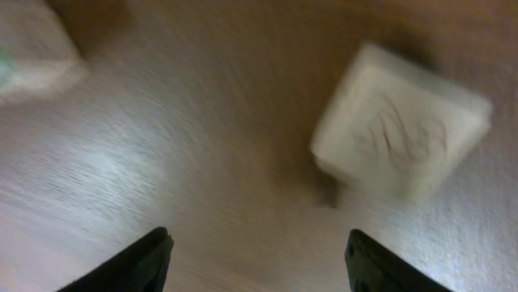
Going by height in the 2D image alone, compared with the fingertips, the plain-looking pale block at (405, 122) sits higher.
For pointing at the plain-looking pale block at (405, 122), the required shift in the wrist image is up.
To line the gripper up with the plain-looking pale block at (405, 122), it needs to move 5 centimetres to the right.
